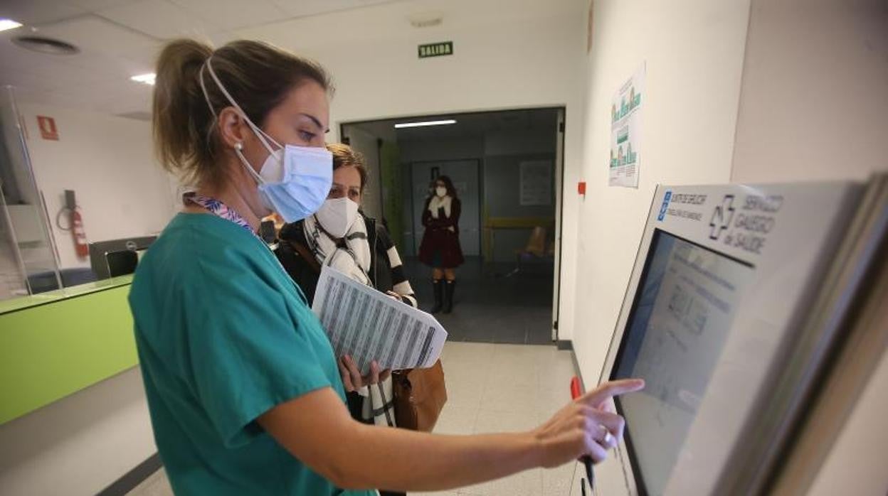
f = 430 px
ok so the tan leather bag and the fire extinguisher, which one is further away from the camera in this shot fire extinguisher
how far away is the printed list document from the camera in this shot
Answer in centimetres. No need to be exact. 68
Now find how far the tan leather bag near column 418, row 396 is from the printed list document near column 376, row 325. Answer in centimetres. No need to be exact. 38
